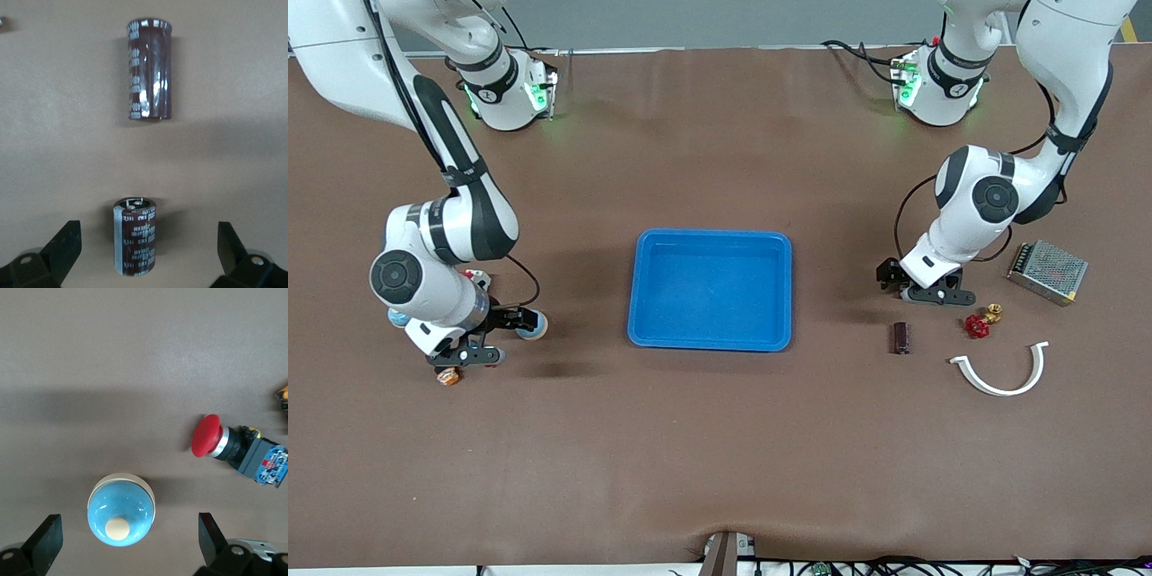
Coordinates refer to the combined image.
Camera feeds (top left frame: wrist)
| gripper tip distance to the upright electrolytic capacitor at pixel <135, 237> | 0.5 inches |
